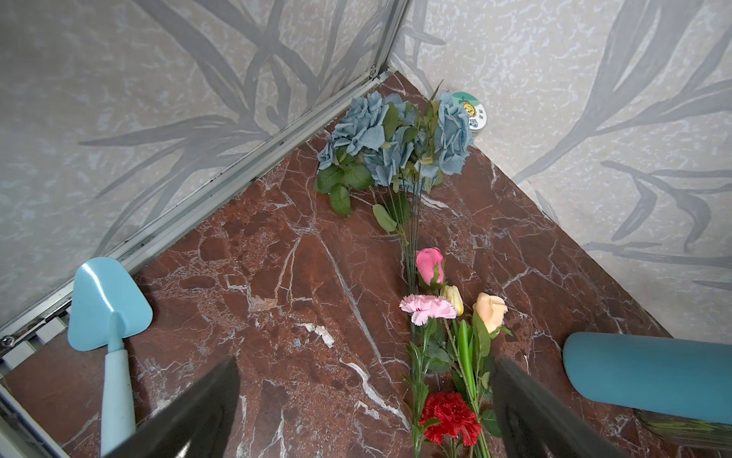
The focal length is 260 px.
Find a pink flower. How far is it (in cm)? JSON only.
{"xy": [425, 307], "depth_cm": 33.0}
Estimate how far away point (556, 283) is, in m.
0.495
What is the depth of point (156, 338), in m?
0.296
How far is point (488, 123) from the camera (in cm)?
53.2
